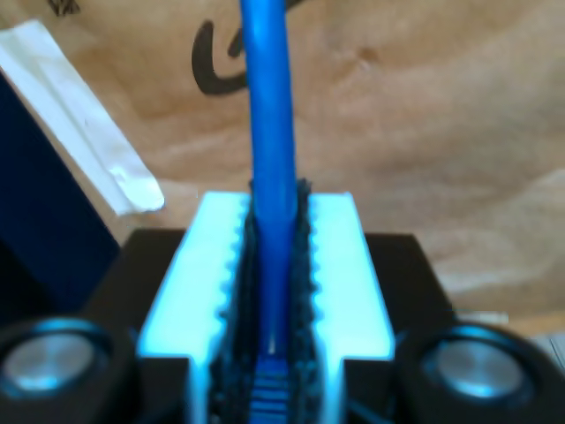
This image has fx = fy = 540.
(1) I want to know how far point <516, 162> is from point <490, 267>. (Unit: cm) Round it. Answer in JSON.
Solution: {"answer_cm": 10}
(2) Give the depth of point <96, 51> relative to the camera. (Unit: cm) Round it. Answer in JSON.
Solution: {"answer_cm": 36}
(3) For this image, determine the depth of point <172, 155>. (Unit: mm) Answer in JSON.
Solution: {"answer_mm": 408}
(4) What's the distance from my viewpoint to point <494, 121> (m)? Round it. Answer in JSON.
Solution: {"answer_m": 0.38}
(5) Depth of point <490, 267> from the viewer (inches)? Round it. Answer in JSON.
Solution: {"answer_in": 18}
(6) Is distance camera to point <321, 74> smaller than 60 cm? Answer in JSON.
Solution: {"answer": true}
